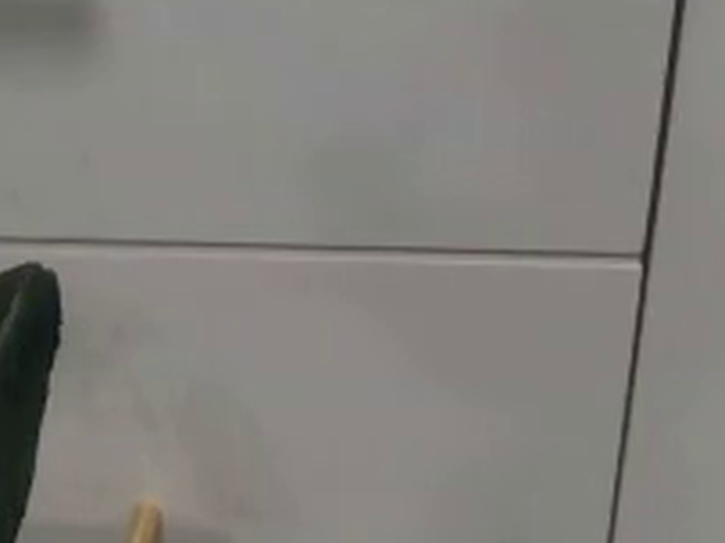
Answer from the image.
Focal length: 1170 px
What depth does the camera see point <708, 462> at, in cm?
about 35.7 centimeters
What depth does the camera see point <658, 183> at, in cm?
about 30.8 centimeters
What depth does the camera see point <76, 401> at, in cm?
about 37.1 centimeters
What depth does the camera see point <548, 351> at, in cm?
about 33.9 centimeters
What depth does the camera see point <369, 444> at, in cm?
about 36.9 centimeters
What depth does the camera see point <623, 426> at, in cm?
about 35.3 centimeters
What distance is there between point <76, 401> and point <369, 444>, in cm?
about 9.3 centimeters
